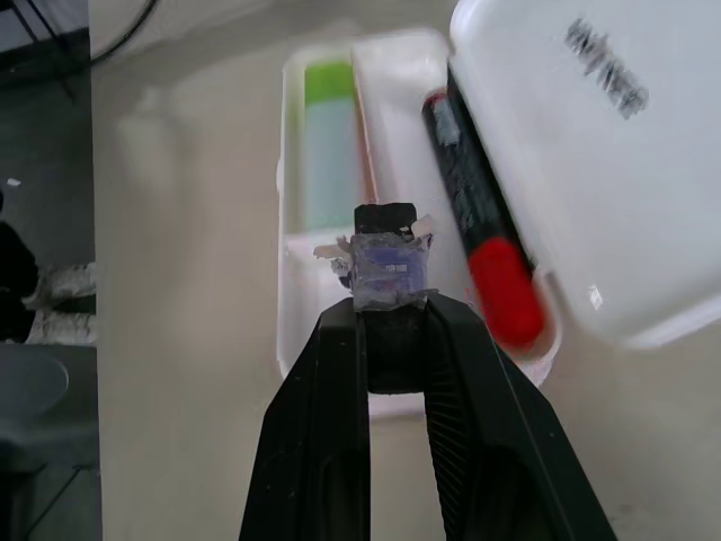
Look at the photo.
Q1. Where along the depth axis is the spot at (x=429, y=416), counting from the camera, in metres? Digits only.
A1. 0.083

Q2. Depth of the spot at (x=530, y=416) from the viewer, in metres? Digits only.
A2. 0.063

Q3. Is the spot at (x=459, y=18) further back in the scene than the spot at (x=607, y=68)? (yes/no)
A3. yes

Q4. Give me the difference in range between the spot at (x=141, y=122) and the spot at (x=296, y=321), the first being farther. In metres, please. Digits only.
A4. 0.107

